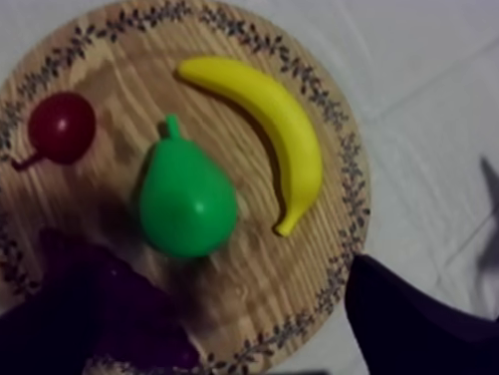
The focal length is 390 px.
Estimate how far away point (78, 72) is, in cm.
28.1
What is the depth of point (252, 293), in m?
0.299
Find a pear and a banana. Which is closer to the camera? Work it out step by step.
Pear: at (183, 199), depth: about 24.0 cm
Banana: at (269, 125), depth: about 28.8 cm
Depths: 24.0 < 28.8
Answer: pear
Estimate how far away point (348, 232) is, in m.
0.314
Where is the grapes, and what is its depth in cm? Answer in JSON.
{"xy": [121, 308], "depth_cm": 23.5}
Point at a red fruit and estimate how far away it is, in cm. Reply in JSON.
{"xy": [62, 126], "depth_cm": 23.8}
